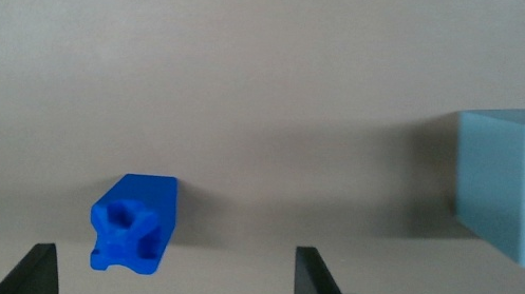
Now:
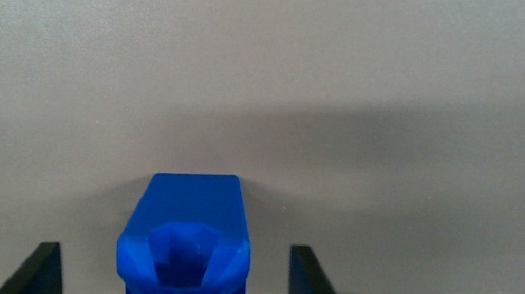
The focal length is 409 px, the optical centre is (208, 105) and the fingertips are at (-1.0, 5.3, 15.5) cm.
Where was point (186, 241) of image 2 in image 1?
[129, 210]
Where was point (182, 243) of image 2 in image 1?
[127, 211]
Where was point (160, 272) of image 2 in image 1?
[111, 223]
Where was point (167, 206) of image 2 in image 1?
[123, 192]
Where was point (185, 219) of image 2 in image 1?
[131, 198]
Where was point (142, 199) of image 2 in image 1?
[111, 188]
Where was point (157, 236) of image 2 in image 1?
[113, 206]
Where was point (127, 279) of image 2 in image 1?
[95, 226]
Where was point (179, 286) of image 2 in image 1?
[119, 228]
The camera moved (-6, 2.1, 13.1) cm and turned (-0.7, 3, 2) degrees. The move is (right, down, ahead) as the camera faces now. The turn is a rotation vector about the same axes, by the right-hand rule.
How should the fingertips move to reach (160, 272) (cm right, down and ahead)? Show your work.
In image 1: (111, 223)
Lens distortion: small
Corrected for the turn = (111, 223) rotated by (0.7, -3, -2) degrees = (93, 223)
Disparity in x = 93 − 160 = -67 px
Pixels from centre = 93 − 208 = -115 px
Depth = (focal length × move right − pixels from centre × move ahead) / disparity = (409 × (-6) − (-115) × 13.1) / (-67) = (-2454 − (-1506.5)) / (-67) = -947.5 / (-67) = 14.1 cm
Right of the camera = (x − centre x) × depth / focal length = (160 − 208) × 14.1 / 409 = -1.7 cm
Down from the camera = (y − centre y) × depth / focal length = (272 − 105) × 14.1 / 409 = 5.8 cm
From the fingertips = (right, down, depth) − fingertips = (-1.7, 5.8, 14.1) − (-1.0, 5.3, 15.5) = (-0.7, 0.5, -1.4) cm
Would the fingertips close on that exact spot? yes
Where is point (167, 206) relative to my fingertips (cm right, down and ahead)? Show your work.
In image 1: (123, 192)
Lens distortion: small
Corrected for the turn = (123, 192) rotated by (0.7, -3, -2) degrees = (104, 191)
Disparity in x = 104 − 167 = -63 px
Pixels from centre = 104 − 208 = -104 px
Depth = (focal length × move right − pixels from centre × move ahead) / disparity = (409 × (-6) − (-104) × 13.1) / (-63) = (-2454 − (-1362.4)) / (-63) = -1091.6 / (-63) = 17.3 cm
Right of the camera = (x − centre x) × depth / focal length = (167 − 208) × 17.3 / 409 = -1.7 cm
Down from the camera = (y − centre y) × depth / focal length = (206 − 105) × 17.3 / 409 = 4.3 cm
From the fingertips = (right, down, depth) − fingertips = (-1.7, 4.3, 17.3) − (-1.0, 5.3, 15.5) = (-0.7, -1.0, 1.8) cm
Would the fingertips close on that exact spot? no
